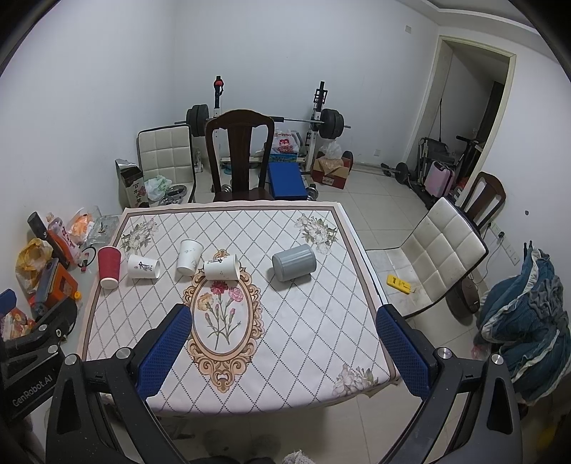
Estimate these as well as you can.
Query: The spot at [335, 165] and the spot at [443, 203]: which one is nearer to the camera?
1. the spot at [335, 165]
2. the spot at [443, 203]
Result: 2
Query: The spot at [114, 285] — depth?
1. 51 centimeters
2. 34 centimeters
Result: 1
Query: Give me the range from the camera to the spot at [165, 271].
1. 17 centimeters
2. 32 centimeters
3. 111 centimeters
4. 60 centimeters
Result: 4
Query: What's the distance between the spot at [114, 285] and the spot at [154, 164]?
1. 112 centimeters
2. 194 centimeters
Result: 1
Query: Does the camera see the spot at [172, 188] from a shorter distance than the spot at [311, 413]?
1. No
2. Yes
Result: 1
